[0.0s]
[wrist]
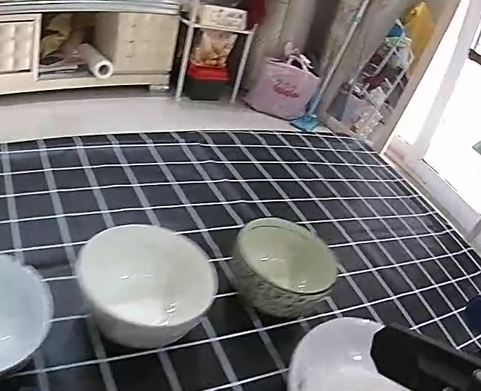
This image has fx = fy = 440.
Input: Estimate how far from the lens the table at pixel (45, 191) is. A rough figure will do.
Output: The photo places the table at pixel (45, 191) at a depth of 47 cm.
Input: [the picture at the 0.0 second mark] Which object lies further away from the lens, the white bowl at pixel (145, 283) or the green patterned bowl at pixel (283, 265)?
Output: Measured from the camera, the farther of the white bowl at pixel (145, 283) and the green patterned bowl at pixel (283, 265) is the green patterned bowl.
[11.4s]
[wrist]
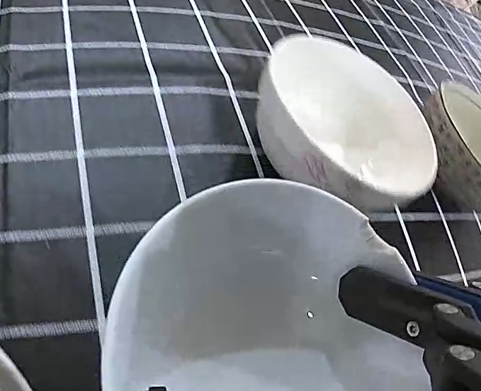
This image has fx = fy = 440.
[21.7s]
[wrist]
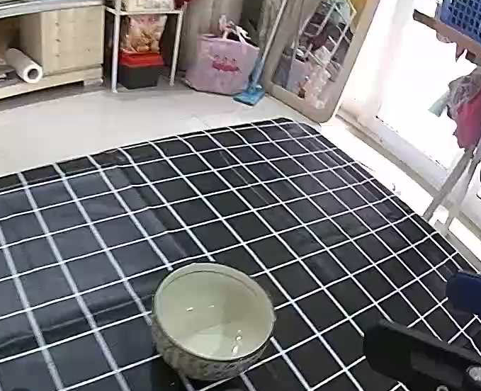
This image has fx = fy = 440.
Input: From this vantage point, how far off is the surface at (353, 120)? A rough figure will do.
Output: The z-distance from the camera to the surface at (353, 120) is 209 cm.
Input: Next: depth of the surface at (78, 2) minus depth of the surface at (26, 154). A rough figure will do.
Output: From the camera, the surface at (78, 2) is more distant than the surface at (26, 154) by 22 cm.
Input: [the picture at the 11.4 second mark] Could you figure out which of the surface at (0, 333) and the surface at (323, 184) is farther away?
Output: Of the surface at (0, 333) and the surface at (323, 184), the one farther from the camera is the surface at (323, 184).
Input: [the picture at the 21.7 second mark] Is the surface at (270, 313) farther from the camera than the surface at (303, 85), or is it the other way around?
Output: Checking the surface at (270, 313) against the surface at (303, 85), the farther from the camera turns out to be the surface at (303, 85).
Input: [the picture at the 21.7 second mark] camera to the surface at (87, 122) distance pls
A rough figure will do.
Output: The distance from the camera to the surface at (87, 122) comes out to 153 cm.
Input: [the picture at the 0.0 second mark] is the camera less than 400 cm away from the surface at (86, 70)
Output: yep
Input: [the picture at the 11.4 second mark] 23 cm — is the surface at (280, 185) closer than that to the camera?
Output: yep
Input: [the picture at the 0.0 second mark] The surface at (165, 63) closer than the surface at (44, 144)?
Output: nope
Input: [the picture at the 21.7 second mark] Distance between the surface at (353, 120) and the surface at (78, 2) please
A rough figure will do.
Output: The direct distance between the surface at (353, 120) and the surface at (78, 2) works out to 134 cm.
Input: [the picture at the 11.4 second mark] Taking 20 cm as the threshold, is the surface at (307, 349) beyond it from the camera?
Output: nope
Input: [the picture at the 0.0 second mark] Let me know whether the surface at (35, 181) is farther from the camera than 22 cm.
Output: yep
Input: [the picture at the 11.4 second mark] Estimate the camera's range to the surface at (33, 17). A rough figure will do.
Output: Measured from the camera, the surface at (33, 17) is 27 cm away.
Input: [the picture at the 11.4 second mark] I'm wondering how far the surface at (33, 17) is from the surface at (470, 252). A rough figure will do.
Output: A string stretched from the surface at (470, 252) to the surface at (33, 17) would measure 37 cm.
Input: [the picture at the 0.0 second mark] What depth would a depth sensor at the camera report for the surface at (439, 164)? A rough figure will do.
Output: The distance from the camera to the surface at (439, 164) is 196 cm.
